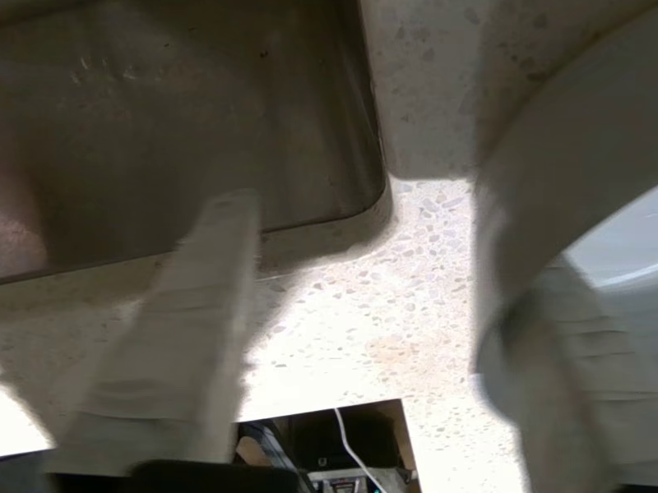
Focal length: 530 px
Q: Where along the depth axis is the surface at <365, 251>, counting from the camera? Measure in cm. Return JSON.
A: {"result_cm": 16}
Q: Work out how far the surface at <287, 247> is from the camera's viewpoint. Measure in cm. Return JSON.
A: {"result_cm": 16}
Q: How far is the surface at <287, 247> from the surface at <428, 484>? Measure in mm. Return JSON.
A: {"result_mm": 215}
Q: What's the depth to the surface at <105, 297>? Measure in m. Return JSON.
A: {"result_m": 0.17}
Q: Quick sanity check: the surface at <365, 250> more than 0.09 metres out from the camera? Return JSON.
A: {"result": true}
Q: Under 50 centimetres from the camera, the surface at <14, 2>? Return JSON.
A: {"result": true}
